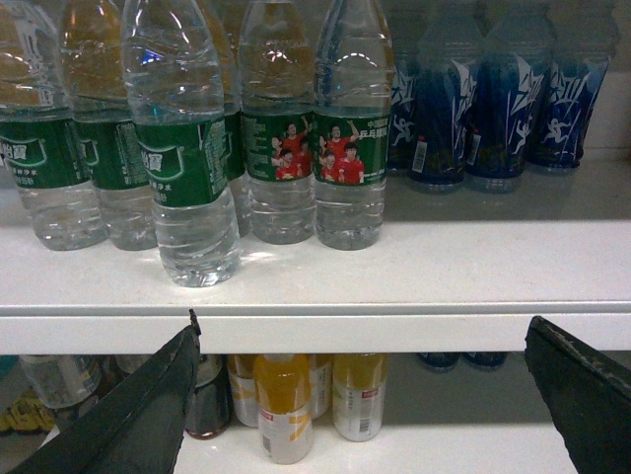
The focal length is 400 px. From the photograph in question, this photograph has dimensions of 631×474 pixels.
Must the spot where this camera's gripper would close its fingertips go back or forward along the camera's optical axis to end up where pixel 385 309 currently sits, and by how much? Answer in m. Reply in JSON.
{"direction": "forward", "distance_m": 0.193}

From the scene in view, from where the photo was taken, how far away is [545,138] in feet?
1.69

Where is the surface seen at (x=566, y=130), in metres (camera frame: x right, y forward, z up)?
(0.310, 0.499, 0.148)

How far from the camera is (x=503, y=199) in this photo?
0.46 metres

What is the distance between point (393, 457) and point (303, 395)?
0.16 metres

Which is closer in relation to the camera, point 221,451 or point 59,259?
point 59,259

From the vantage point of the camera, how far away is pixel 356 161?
31.4 cm

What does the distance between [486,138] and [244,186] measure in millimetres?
290

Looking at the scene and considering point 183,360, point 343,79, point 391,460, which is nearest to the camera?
point 183,360

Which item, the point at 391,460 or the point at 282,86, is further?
the point at 391,460

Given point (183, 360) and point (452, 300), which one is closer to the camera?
point (183, 360)

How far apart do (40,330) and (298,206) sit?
22.0cm

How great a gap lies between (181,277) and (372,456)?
1.157ft

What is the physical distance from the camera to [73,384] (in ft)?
1.44

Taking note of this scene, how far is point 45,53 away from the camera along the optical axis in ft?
0.95

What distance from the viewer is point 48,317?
285mm

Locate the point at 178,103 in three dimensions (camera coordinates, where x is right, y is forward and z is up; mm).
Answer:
(-89, 242, 89)

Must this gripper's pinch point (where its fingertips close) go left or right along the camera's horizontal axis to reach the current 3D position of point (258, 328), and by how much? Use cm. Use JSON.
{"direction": "left", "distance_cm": 5.7}

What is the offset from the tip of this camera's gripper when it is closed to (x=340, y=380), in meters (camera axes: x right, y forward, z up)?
(0.011, 0.368, -0.137)

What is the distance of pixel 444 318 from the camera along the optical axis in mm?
292

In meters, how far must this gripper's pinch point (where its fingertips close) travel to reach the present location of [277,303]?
0.20

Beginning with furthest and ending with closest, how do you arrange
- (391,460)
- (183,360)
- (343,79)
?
(391,460), (343,79), (183,360)

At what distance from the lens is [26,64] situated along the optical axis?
0.29m

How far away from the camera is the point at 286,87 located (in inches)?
11.92

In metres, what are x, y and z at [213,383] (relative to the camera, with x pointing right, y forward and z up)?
(-0.134, 0.477, -0.167)

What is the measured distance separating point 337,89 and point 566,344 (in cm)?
25.4

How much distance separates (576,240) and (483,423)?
11.78 inches
